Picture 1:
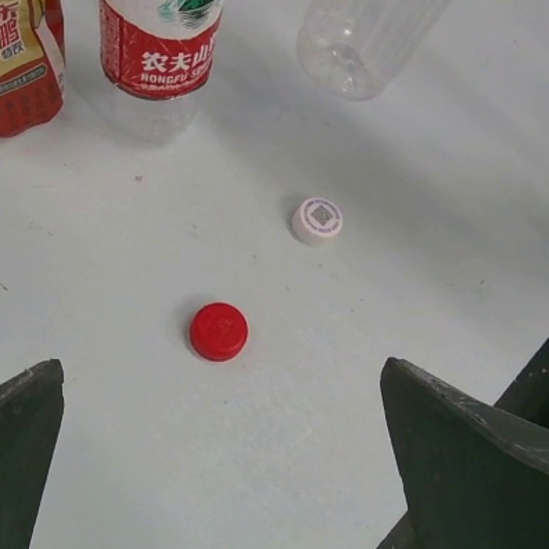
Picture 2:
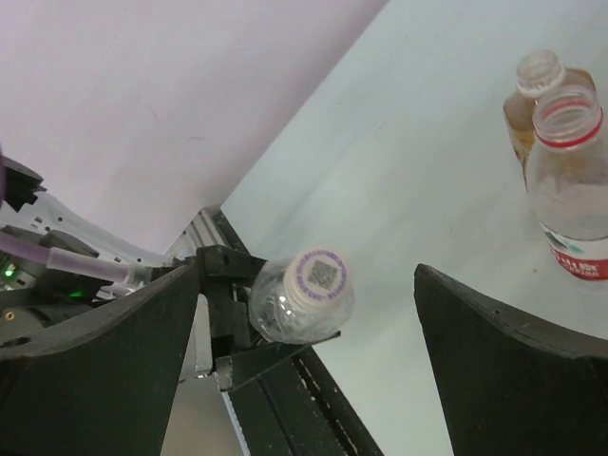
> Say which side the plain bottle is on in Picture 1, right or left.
right
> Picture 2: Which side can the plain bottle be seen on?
right
